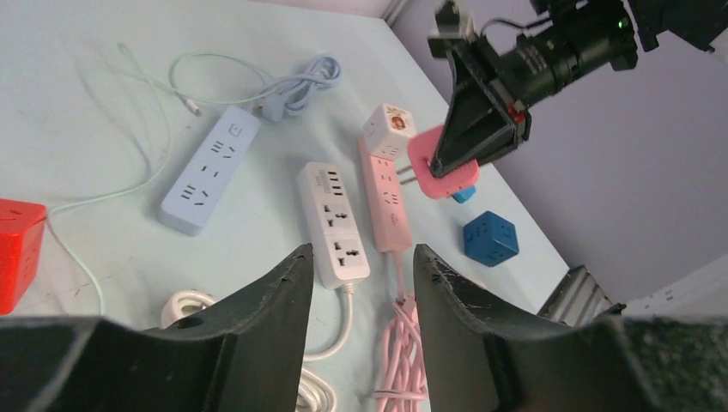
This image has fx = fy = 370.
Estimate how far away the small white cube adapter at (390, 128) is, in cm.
54.1
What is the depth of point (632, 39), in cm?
31.4
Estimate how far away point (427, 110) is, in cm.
76.8
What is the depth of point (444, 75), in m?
0.870
